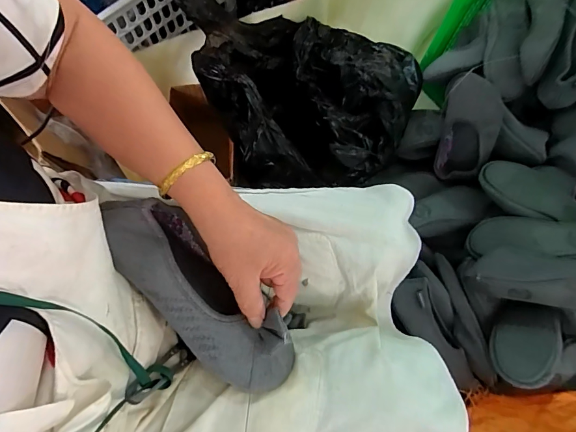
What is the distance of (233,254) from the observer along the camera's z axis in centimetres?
31.5

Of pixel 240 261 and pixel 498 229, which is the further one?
pixel 498 229

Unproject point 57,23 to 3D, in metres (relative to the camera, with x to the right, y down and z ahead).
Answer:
(-0.171, -0.144, 0.274)

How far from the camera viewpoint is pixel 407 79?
763 mm

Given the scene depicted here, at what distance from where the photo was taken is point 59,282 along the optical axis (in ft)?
0.767

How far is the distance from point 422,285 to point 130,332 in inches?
19.56

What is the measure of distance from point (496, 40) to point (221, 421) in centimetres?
81.0

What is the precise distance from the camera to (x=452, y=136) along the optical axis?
78.6 centimetres

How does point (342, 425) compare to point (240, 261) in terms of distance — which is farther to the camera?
point (342, 425)

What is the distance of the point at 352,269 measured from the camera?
41.3 centimetres

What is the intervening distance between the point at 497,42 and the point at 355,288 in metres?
0.616

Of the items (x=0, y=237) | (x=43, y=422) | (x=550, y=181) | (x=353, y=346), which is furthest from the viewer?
(x=550, y=181)

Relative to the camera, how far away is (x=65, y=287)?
0.786 feet

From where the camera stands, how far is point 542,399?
0.613 metres

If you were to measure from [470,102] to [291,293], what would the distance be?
0.557 metres

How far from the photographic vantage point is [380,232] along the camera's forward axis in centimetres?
41.6

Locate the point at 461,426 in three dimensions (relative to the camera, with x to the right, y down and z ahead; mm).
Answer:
(182, 220, 387)

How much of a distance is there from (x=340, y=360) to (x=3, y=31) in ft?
1.261

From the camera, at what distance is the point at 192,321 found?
13.41 inches

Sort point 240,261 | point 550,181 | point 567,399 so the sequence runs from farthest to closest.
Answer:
1. point 550,181
2. point 567,399
3. point 240,261

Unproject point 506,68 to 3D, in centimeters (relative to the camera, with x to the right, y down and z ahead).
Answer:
(42.4, -28.7, 71.8)

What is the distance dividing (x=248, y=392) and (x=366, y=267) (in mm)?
178
